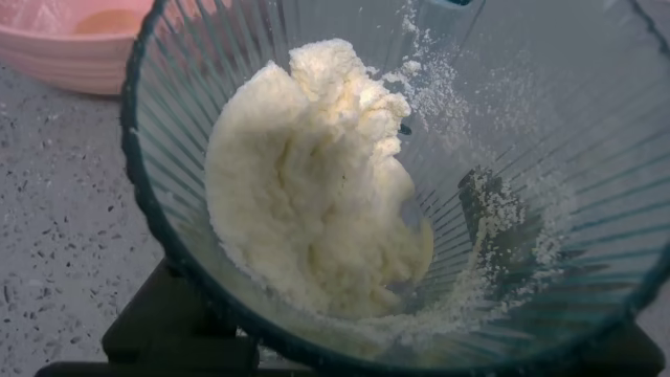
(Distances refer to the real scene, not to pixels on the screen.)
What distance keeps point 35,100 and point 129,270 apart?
0.386 feet

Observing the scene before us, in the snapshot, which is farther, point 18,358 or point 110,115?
point 110,115

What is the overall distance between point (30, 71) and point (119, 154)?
5.4cm

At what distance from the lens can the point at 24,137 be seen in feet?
0.598

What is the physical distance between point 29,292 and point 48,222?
34 millimetres

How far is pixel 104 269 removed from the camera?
16.5cm

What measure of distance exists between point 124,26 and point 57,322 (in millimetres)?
182

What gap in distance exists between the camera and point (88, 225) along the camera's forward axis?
0.172 meters

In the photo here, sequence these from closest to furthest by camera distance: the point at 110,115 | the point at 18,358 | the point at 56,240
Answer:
1. the point at 18,358
2. the point at 56,240
3. the point at 110,115

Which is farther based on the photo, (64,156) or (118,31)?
(118,31)

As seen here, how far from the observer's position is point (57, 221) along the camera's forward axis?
0.554 ft

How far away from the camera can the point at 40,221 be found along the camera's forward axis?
0.167 metres

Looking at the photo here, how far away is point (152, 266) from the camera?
0.171 meters

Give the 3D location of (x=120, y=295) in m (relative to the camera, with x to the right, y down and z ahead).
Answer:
(-0.102, 0.050, 0.163)

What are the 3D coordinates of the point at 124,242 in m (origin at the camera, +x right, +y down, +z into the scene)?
(-0.107, 0.026, 0.173)

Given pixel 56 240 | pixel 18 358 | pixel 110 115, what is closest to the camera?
pixel 18 358

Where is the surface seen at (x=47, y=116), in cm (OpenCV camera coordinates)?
(-16.1, -4.3, 19.0)

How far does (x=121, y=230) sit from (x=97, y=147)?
0.053 metres

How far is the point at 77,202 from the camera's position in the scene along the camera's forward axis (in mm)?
175

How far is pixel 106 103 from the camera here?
203 mm

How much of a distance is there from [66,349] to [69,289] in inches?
1.03

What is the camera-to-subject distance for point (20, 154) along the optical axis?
0.178 metres
